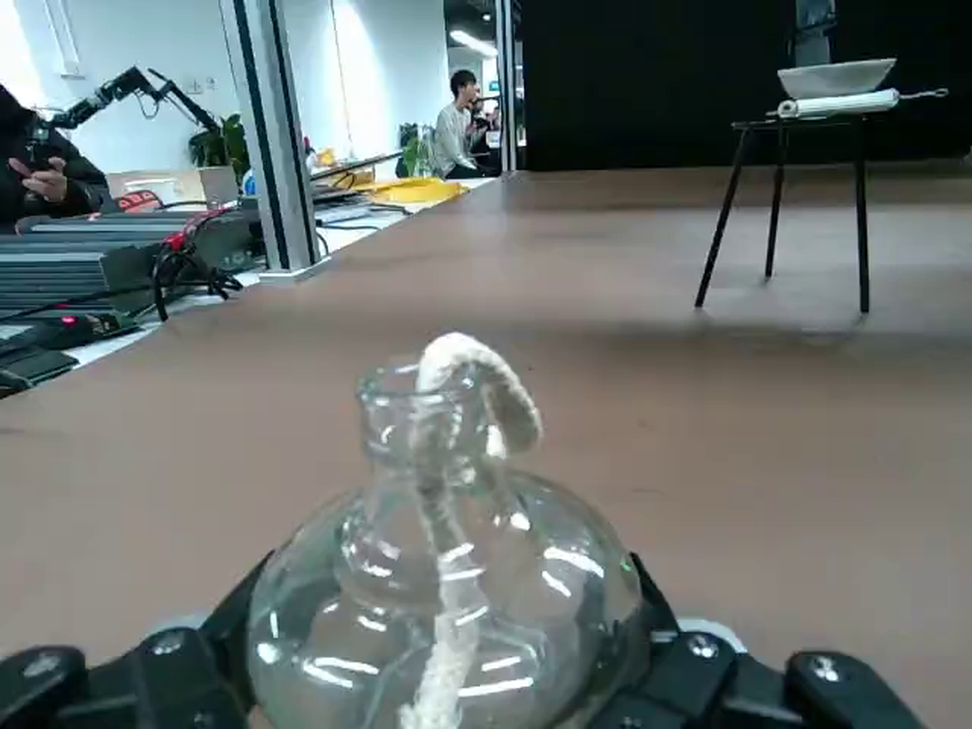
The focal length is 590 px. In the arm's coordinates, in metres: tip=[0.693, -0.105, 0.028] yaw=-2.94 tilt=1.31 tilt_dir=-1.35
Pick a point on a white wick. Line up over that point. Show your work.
White wick: pixel (514, 407)
Where the gripper would land: (457, 564)
Gap right in the image ≈ 0.017 m
Gap up in the image ≈ -0.005 m (measured in the arm's xy plane; from this camera angle, the point appears above the landing spot)
Image right, in the arm's axes = (cos(yaw), sin(yaw)) = (cos(-2.94), sin(-2.94)) = (-0.980, -0.200)
Image up, in the arm's axes = (-sin(yaw), cos(yaw)) = (0.200, -0.980)
Move = gap right × image right + gap up × image up = 0.017 × (-0.980, -0.200) + (-0.005) × (0.200, -0.980) = (-0.018, 0.001) m
New position = tip + move = (0.693, -0.105) + (-0.018, 0.001) = (0.675, -0.104) m
Length of the move = √((-0.018)² + 0.001²) = 0.018 m
Lined up to begin with (within 0.02 m)? 0.018 < 0.02, so yes
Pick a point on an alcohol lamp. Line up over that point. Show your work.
Alcohol lamp: pixel (448, 570)
Where the gripper would land: (457, 564)
Gap right in the image ≈ 0.004 m
Gap up in the image ≈ -0.042 m
Image right, in the arm's axes = (cos(yaw), sin(yaw)) = (cos(-2.94), sin(-2.94)) = (-0.980, -0.200)
Image up, in the arm's axes = (-sin(yaw), cos(yaw)) = (0.200, -0.980)
Move = gap right × image right + gap up × image up = 0.004 × (-0.980, -0.200) + (-0.042) × (0.200, -0.980) = (-0.012, 0.040) m
New position = tip + move = (0.693, -0.105) + (-0.012, 0.040) = (0.681, -0.065) m
Length of the move = √((-0.012)² + 0.040²) = 0.042 m
Lined up to begin with (within 0.02 m)? 0.042 ≥ 0.02, so no
